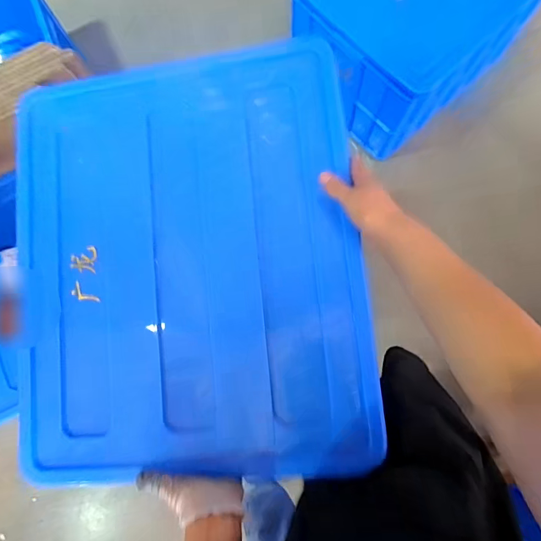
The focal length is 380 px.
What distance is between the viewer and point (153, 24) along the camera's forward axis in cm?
187.8

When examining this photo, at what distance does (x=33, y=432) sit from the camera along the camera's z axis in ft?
1.64

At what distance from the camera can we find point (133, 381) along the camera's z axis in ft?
1.69

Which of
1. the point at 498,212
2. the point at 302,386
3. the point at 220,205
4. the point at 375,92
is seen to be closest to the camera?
the point at 302,386

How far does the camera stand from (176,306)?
52.7cm

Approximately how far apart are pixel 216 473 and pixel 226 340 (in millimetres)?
169

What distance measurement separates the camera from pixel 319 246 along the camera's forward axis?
0.52 m

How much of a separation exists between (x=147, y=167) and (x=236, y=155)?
0.454 ft

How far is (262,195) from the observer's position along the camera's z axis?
55.1cm

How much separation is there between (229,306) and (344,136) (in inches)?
11.01

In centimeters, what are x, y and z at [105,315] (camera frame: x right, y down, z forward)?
(-24.2, 6.7, 53.7)

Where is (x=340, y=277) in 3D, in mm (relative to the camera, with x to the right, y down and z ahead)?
(90, 11, 510)

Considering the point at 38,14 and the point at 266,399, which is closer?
the point at 266,399

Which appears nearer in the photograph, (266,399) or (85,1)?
(266,399)

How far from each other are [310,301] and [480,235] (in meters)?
1.42

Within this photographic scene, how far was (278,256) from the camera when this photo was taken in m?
0.53

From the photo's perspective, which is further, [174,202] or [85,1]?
[85,1]

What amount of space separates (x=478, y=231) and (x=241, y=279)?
4.759 feet

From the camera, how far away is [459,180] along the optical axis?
1.62m

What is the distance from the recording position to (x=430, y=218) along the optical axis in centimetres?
167.9

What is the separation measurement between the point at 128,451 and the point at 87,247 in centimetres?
30.0

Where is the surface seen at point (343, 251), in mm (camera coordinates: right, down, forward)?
(93, -23, 515)

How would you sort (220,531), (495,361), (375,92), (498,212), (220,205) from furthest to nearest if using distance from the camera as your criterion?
(498,212) > (375,92) > (220,205) > (220,531) > (495,361)
